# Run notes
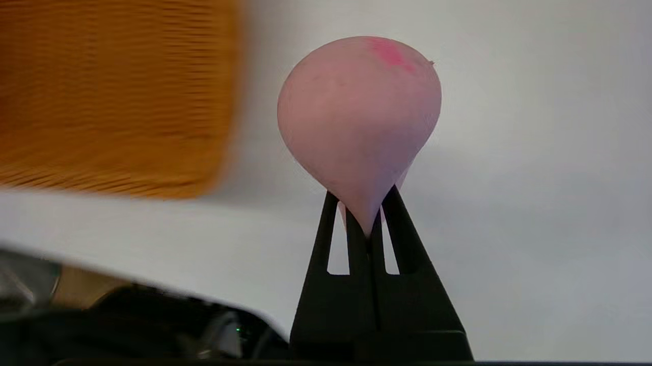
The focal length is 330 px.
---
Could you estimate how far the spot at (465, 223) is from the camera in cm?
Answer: I'd estimate 25.2 centimeters.
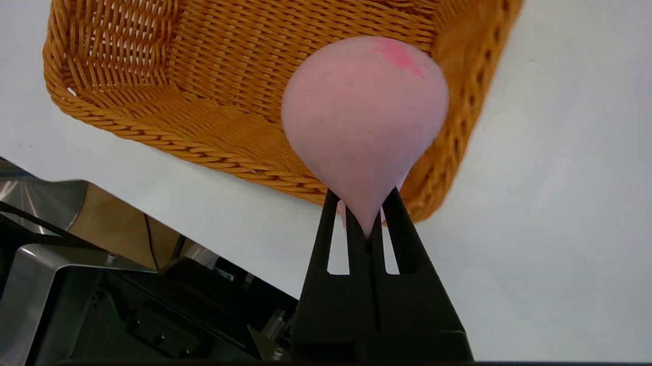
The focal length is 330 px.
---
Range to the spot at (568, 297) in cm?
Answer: Its depth is about 27.0 centimeters.
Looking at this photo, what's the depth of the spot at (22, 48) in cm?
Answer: Approximately 32.1 centimeters.
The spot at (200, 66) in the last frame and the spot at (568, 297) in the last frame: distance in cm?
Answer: Estimated: 39.0 centimeters.
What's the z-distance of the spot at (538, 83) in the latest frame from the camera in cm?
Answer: 26.9 centimeters from the camera.
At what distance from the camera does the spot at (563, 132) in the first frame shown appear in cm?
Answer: It's 24.1 centimeters away.
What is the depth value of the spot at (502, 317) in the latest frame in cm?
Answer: The spot at (502, 317) in the latest frame sits about 27.2 centimeters away.
